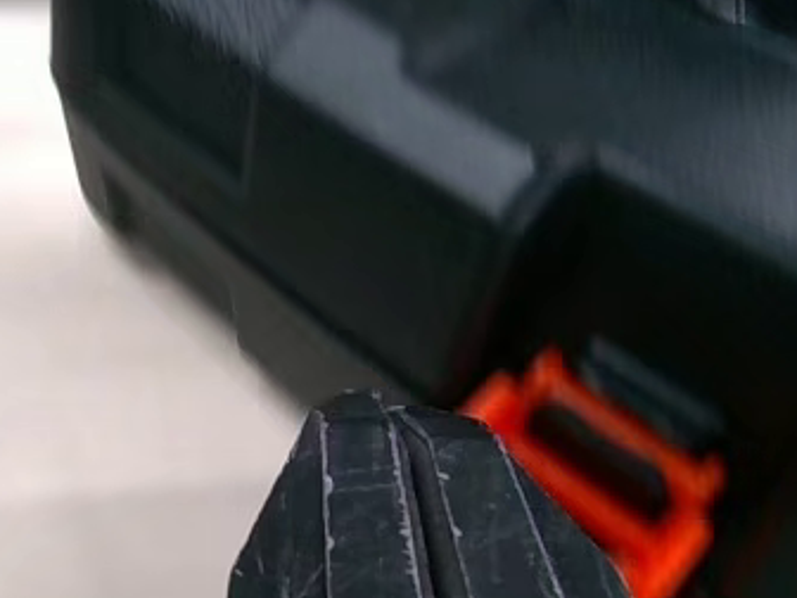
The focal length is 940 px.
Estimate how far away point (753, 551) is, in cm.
9.6
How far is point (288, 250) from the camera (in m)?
0.129
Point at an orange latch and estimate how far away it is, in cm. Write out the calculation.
Pixel: (636, 490)
Opposite edges: (531, 367), (699, 558)
Size in the image = √((699 - 531)² + (558 - 367)²) = 254 px
Actual size ≈ 2.9 cm
Depth = focal length · actual size / size in the image = 940 · 2.9 / 254 = 10.7 cm
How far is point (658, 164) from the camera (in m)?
0.103
